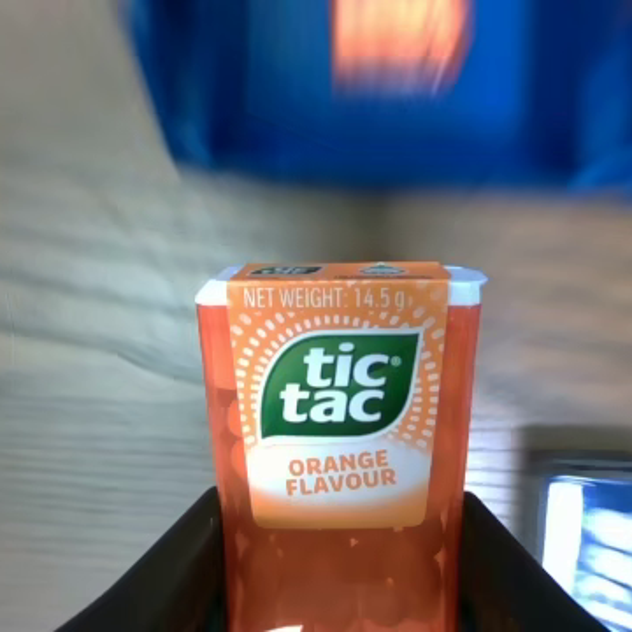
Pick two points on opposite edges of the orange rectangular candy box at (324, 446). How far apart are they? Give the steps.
Actual span: about 3.1 cm
Endpoints: (213, 446), (466, 446)
Span in pixels = 466 - 213 = 253 px
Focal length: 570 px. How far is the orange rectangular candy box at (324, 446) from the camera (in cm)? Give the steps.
Depth = focal length * actual span / span in pixels = 570 * 3.1 / 253 = 7.0 cm
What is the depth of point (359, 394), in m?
0.067
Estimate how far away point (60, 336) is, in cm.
17.0
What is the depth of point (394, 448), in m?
0.068
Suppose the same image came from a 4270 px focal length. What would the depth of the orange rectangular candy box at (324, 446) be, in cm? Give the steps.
Depth = focal length * actual span / span in pixels = 4270 * 3.1 / 253 = 52.3 cm
